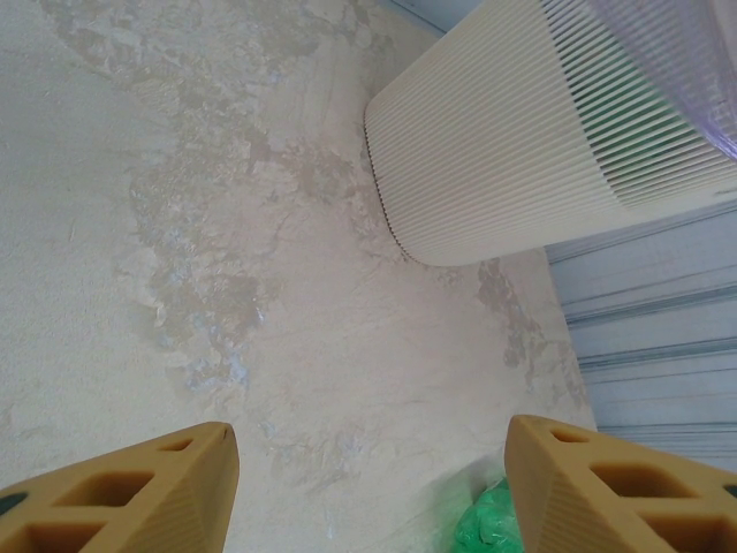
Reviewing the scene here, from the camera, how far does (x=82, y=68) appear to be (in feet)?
0.92

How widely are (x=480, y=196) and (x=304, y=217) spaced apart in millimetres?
149

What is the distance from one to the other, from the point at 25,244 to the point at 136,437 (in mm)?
119

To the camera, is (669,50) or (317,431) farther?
(317,431)

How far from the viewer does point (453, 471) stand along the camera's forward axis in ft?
1.39

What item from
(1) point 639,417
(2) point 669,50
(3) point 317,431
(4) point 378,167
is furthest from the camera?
(1) point 639,417

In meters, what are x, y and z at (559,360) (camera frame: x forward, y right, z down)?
(0.648, 0.283, 0.125)

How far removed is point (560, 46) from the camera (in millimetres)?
314

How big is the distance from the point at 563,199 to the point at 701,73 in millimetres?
113

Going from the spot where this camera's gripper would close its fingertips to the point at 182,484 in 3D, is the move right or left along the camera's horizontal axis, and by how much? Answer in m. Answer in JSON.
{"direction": "left", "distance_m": 0.029}

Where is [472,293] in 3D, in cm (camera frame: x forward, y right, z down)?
(53.0, 12.8, 2.3)

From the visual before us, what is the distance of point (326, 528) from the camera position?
1.029 ft

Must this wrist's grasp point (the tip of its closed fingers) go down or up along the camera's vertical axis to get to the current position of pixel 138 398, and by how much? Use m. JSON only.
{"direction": "down", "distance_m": 0.036}

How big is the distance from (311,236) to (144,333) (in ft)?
0.51

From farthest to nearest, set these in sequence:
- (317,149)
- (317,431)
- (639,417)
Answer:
(639,417), (317,149), (317,431)

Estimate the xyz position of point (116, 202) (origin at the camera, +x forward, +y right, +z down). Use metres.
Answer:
(0.273, -0.151, -0.044)

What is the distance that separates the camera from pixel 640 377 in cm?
69.9

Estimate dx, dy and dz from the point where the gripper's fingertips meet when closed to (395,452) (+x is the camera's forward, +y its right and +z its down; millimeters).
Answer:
(284, 26, 116)

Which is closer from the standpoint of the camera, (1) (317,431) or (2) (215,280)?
(2) (215,280)

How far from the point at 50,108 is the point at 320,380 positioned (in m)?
0.25

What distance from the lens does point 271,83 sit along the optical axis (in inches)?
15.39

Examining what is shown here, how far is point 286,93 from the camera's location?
0.40 m

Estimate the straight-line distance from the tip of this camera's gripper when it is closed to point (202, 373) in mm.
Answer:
216

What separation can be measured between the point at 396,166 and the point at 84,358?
1.006 ft

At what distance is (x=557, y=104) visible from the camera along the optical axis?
31.8 centimetres

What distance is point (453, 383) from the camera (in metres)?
0.46

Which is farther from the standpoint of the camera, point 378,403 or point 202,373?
point 378,403
